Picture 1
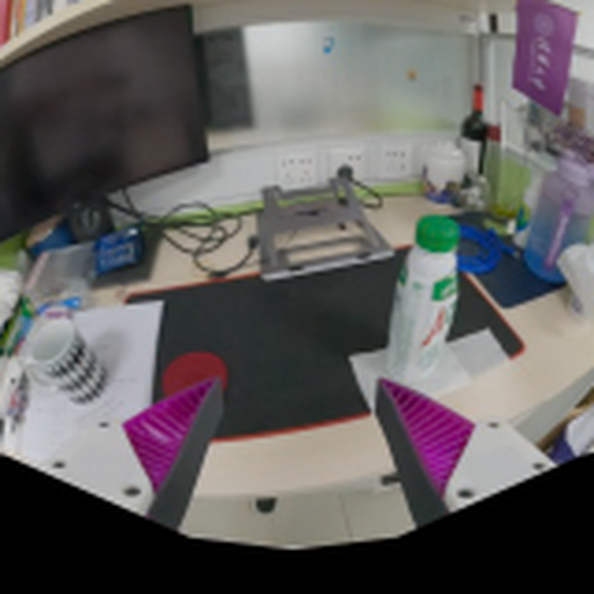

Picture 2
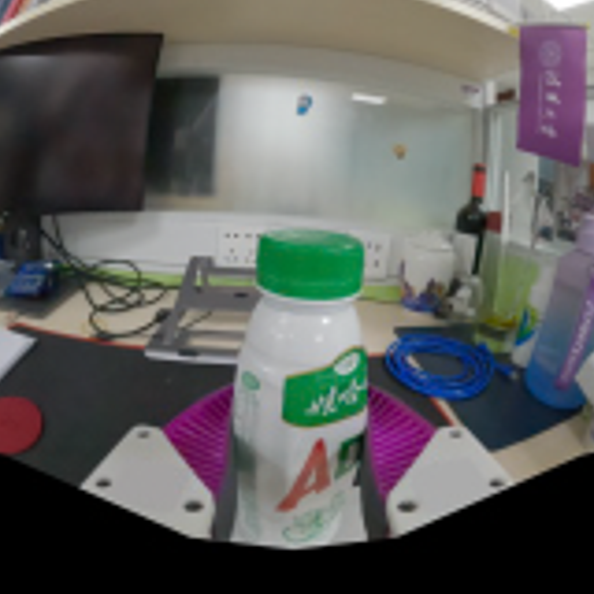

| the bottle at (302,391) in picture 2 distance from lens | 3.8 inches |
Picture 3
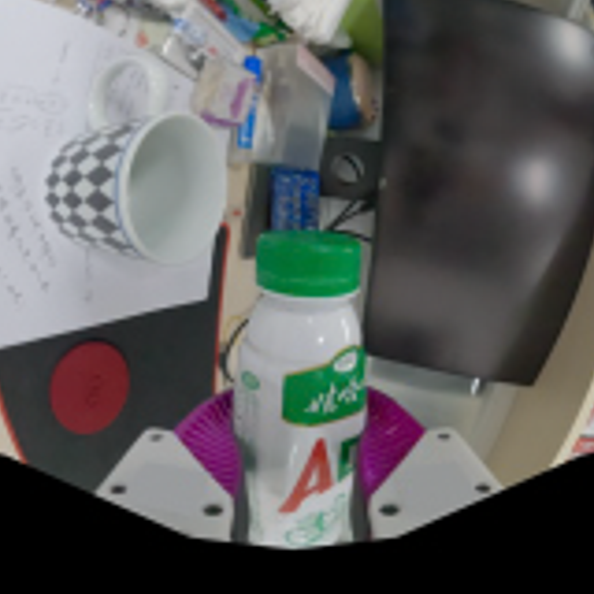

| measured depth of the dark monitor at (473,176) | 13.1 inches |
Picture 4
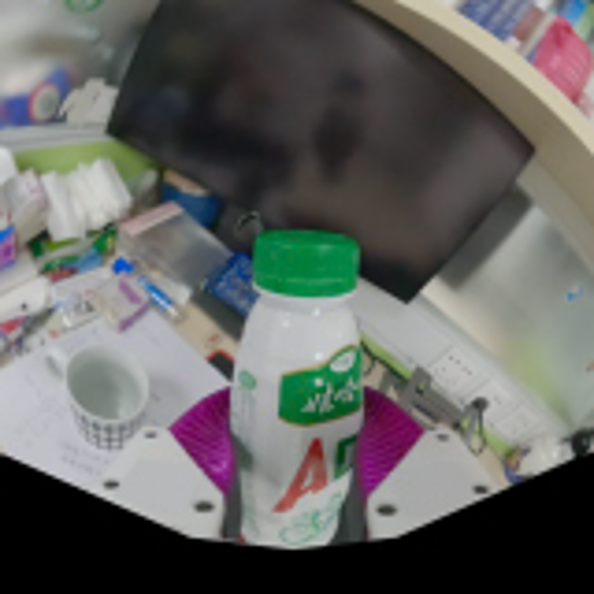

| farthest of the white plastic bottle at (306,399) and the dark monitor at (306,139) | The dark monitor |
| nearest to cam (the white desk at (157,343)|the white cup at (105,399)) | The white cup |
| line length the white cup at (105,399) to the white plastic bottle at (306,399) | 11.6 inches |
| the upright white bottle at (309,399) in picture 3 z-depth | 3.8 inches |
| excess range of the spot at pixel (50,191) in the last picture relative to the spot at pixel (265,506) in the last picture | 8.1 inches |
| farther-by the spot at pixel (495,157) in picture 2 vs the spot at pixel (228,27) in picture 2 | 5.2 inches |
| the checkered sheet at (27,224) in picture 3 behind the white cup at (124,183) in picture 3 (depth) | 1.1 inches |
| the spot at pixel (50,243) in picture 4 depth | 14.5 inches |
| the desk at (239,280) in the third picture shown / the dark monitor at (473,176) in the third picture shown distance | 13.0 inches |
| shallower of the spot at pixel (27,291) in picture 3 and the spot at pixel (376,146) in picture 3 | The spot at pixel (27,291) in picture 3 |
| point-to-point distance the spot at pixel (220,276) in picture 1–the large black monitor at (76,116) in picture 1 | 15.5 inches |
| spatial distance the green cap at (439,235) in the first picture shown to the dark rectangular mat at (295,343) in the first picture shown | 9.8 inches |
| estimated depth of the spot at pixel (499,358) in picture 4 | 21.4 inches |
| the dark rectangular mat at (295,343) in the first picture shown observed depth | 17.1 inches |
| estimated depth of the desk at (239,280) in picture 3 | 16.9 inches |
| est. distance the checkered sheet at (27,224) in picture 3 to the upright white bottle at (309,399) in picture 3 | 7.2 inches |
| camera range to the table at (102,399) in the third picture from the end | 11.0 inches |
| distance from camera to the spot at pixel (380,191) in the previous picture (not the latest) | 15.4 inches |
